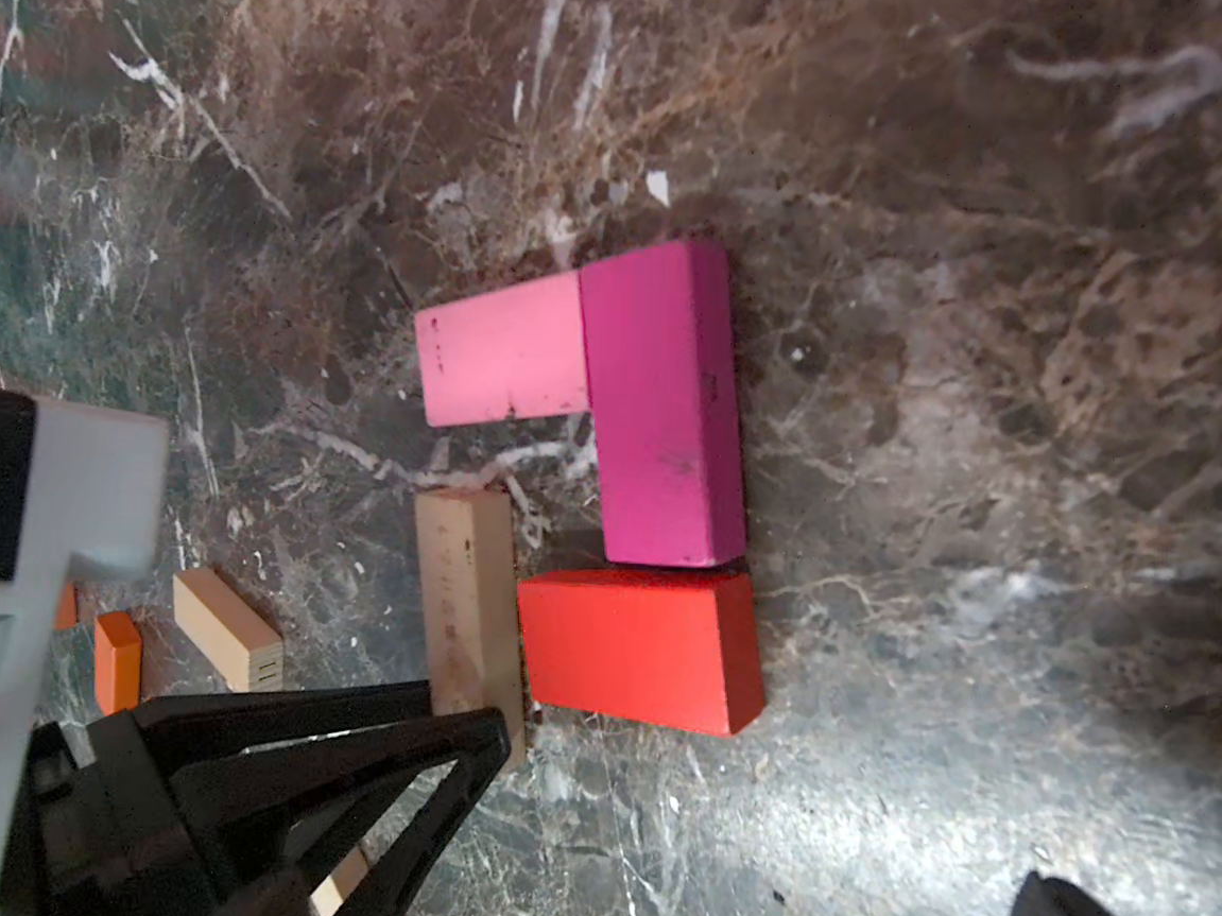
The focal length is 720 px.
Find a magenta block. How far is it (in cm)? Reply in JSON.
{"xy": [657, 294], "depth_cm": 14.1}
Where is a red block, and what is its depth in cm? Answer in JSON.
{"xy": [643, 643], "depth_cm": 15.7}
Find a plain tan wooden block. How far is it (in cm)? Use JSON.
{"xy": [460, 520], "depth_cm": 19.4}
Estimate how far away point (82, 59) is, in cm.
34.6
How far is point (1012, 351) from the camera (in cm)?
11.8
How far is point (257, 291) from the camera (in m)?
0.273
